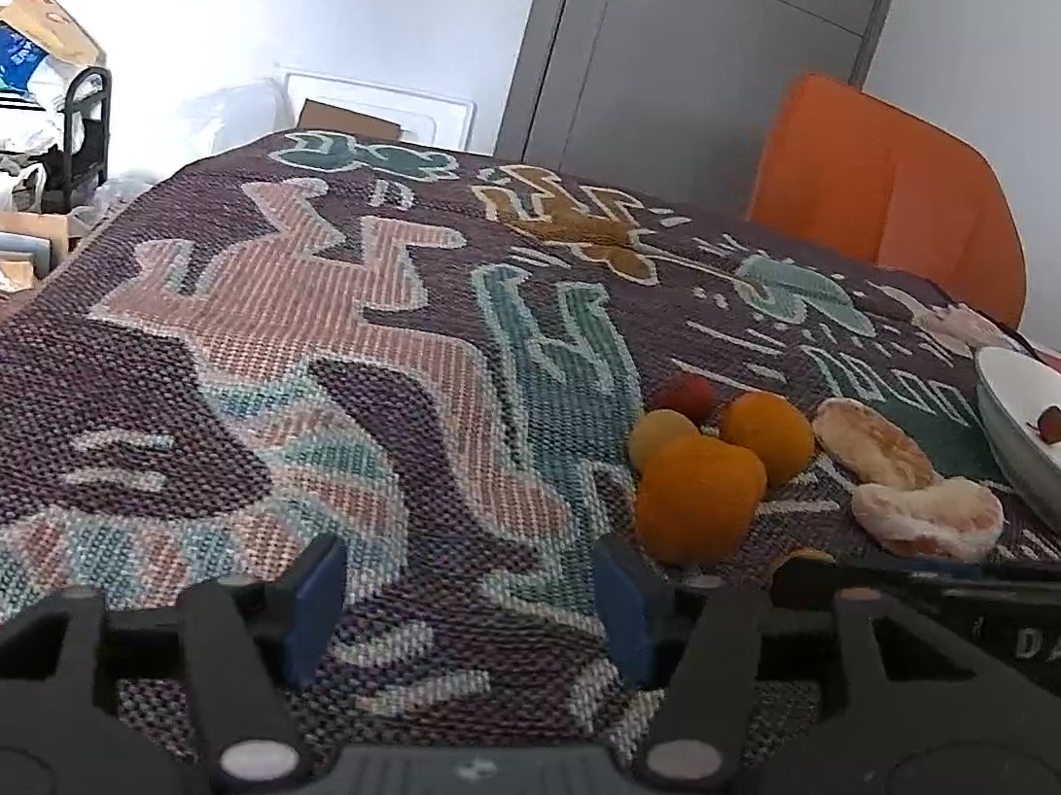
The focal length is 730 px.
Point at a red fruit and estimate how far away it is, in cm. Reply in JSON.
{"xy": [689, 392], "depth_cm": 27.5}
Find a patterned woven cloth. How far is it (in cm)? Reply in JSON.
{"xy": [408, 353], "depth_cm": 27.5}
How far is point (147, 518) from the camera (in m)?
0.18
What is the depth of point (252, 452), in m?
0.22
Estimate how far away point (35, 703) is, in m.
0.06
